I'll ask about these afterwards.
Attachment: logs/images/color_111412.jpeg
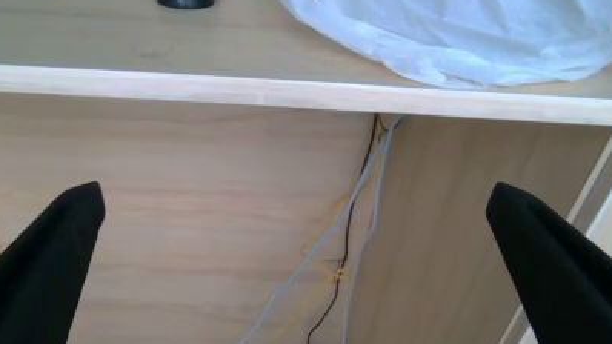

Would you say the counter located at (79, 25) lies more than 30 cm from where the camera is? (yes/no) Yes
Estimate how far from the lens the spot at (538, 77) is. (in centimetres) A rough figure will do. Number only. 33
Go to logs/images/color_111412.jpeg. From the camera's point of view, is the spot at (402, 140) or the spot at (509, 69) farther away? spot at (402, 140)
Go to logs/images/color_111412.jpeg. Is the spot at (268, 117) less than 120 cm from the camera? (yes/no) Yes
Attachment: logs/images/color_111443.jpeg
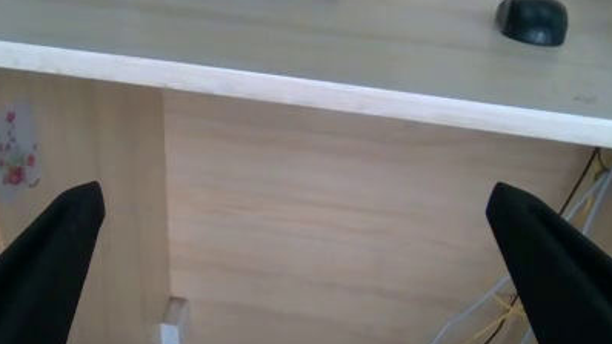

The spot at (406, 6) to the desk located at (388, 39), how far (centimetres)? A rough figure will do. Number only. 11
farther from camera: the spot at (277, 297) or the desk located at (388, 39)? spot at (277, 297)
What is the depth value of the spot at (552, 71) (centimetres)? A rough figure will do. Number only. 39
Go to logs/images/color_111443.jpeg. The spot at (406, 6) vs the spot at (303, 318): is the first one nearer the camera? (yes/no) Yes
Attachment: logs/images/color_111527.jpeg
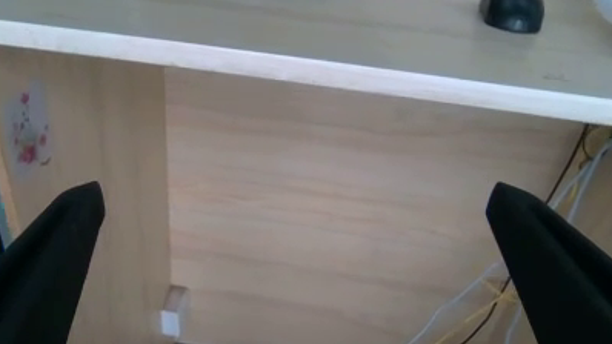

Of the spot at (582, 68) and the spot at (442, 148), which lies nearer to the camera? spot at (582, 68)
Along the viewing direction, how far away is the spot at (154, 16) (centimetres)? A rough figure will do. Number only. 39
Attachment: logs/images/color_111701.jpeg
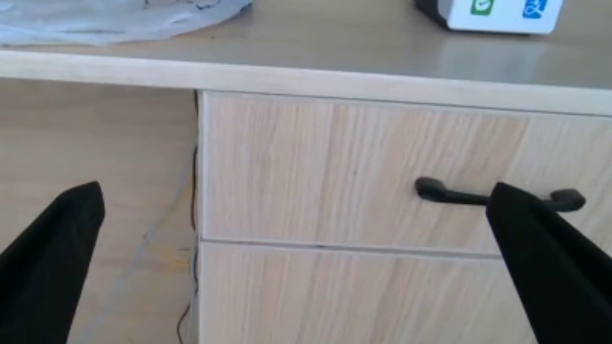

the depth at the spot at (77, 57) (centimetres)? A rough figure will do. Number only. 31
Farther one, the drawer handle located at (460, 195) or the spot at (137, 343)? spot at (137, 343)
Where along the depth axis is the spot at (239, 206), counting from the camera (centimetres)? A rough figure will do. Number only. 38
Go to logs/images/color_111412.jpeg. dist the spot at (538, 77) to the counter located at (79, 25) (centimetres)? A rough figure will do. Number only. 32
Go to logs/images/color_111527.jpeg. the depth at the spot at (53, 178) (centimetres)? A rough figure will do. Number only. 52
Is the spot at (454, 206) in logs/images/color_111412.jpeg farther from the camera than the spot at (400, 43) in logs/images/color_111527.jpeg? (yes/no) Yes
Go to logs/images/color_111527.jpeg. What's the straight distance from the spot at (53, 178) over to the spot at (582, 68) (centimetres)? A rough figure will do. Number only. 50
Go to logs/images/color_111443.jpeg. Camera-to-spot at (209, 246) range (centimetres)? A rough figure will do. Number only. 98
